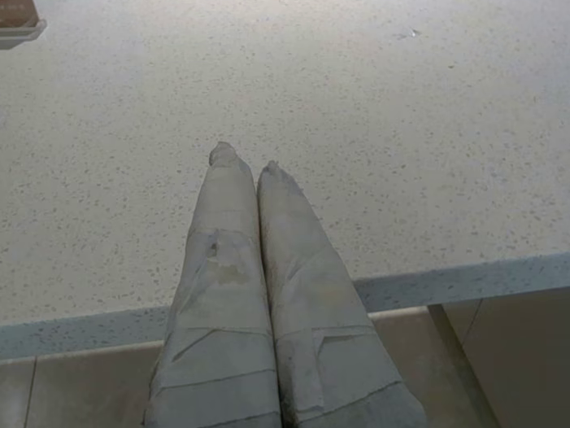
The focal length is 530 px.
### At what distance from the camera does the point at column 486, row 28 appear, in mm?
554

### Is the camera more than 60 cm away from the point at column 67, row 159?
No

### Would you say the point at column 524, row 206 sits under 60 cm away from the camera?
Yes

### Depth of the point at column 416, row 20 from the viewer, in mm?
572

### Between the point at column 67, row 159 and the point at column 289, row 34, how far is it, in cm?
27.2

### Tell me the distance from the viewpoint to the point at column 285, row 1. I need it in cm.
62.2

